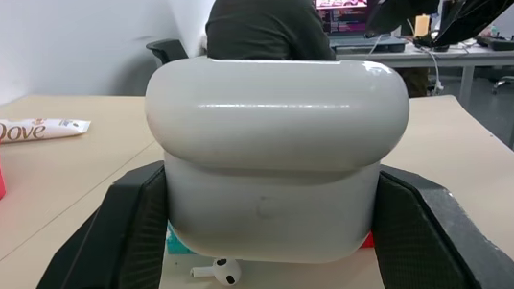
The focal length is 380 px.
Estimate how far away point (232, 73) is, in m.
0.081
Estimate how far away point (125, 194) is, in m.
0.078
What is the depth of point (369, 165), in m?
0.082
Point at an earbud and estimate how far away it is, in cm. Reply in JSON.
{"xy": [224, 269], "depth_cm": 26.6}
